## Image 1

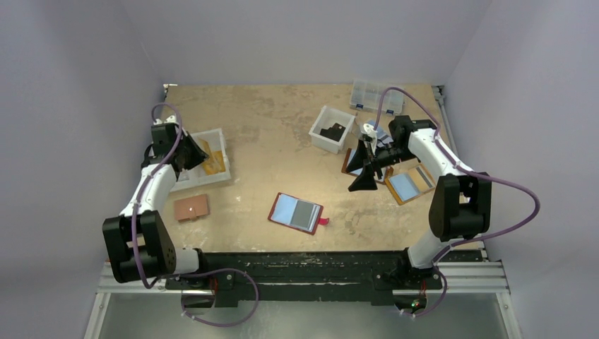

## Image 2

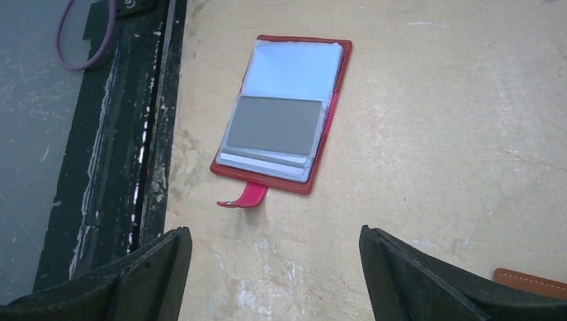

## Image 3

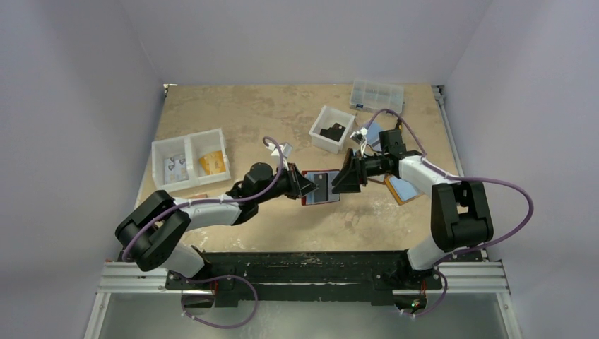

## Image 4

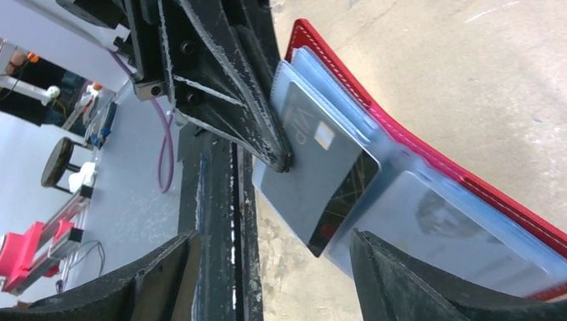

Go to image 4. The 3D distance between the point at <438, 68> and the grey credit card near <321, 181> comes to 18.2 cm.
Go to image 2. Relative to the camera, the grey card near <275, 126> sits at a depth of 33.5 cm.
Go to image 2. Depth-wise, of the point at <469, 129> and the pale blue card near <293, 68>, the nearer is the point at <469, 129>.
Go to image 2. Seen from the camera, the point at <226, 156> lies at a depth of 34.3 cm.
